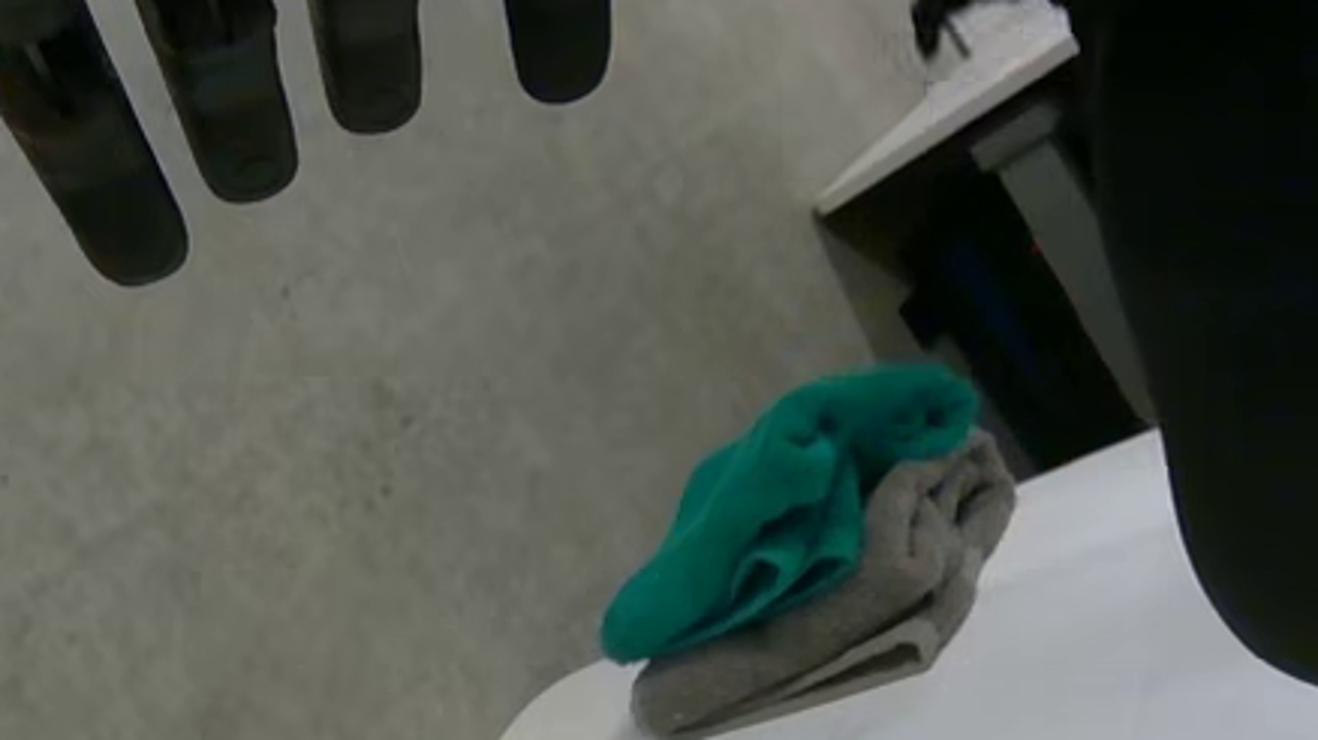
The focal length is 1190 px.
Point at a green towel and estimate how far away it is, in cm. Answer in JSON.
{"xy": [765, 530], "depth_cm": 59.0}
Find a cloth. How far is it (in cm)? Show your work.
Pixel: (940, 512)
Edges: (718, 721), (1013, 488)
Size in pixels = sqrt((1013 - 718)**2 + (721 - 488)**2) = 376 px
Physical size ~ 21.5 cm
Distance from the camera = focal length * physical size / size in pixels = 1190 * 21.5 / 376 = 68.0 cm
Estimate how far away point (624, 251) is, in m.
1.334
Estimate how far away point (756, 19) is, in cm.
183.1
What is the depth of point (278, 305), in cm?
94.8
